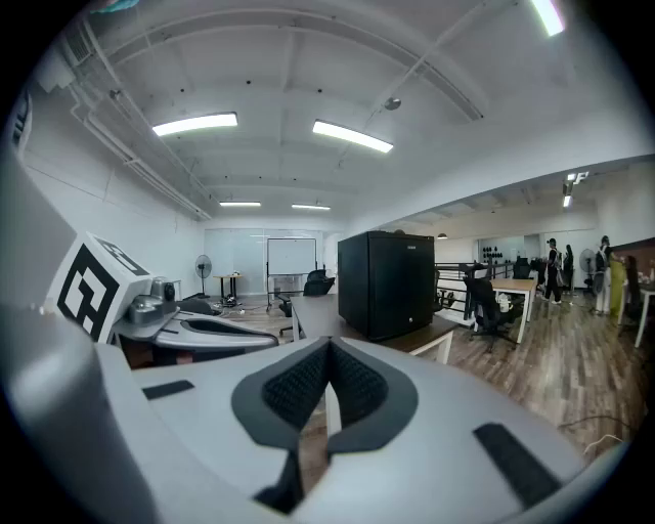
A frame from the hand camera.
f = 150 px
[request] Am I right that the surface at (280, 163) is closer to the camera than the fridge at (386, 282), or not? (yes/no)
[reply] no
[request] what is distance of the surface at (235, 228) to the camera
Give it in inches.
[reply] 217.6 in
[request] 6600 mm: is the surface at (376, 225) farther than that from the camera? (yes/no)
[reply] no
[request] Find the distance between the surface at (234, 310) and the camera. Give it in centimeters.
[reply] 359.0 cm
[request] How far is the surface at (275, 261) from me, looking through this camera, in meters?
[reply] 4.134 m
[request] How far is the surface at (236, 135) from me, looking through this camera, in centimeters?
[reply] 266.9 cm
